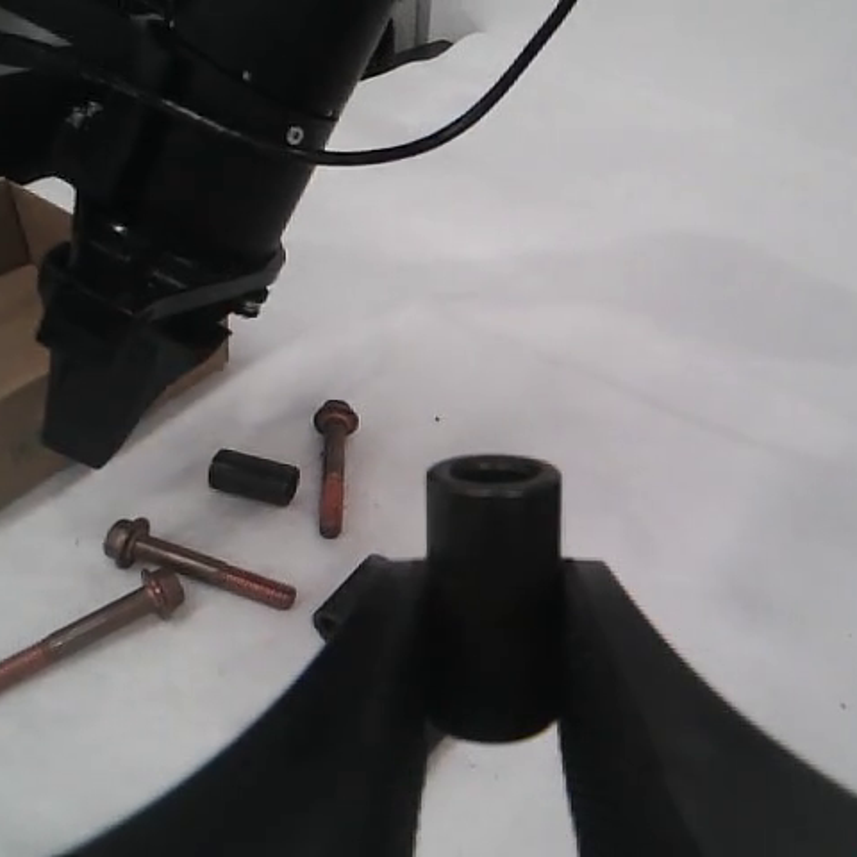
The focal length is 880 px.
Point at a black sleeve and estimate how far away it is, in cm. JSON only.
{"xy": [495, 529], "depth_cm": 10.5}
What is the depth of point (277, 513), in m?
0.370
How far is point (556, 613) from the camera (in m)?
0.108
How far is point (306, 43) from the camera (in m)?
0.224
